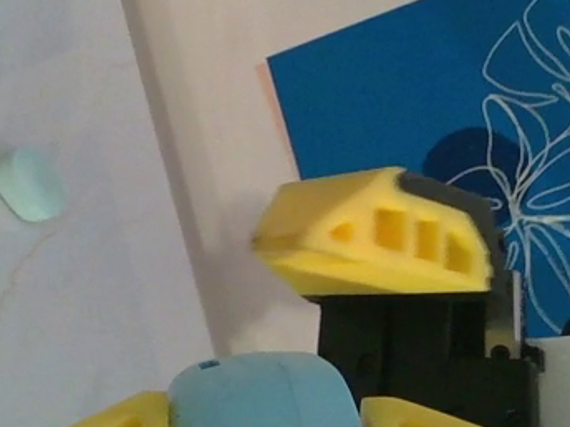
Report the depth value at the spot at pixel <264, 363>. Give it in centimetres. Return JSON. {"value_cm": 9}
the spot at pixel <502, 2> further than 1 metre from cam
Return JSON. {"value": false}
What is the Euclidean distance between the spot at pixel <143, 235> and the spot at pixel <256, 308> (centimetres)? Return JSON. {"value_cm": 19}
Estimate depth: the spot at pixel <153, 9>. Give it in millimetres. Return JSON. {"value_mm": 810}
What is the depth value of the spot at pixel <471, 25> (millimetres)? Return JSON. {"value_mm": 695}
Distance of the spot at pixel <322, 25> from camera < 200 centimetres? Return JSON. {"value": true}
